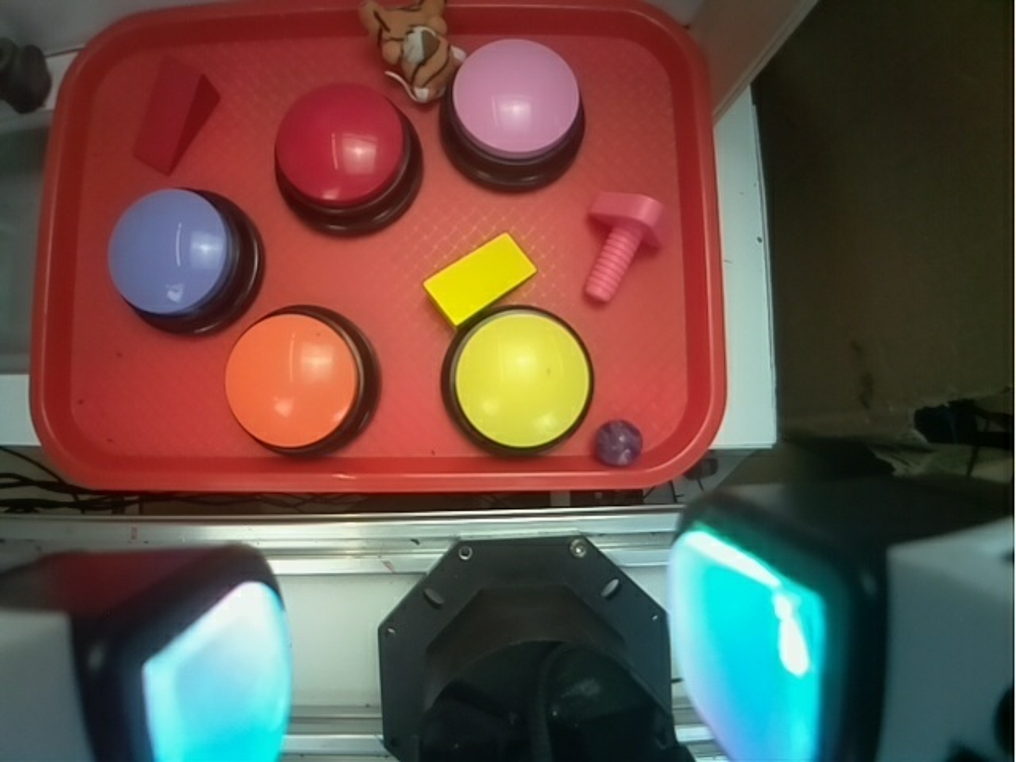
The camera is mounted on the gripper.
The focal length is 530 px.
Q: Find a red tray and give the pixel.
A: x=96, y=427
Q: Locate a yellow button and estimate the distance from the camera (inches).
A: x=519, y=378, 11.0in
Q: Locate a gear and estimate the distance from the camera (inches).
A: not in the image
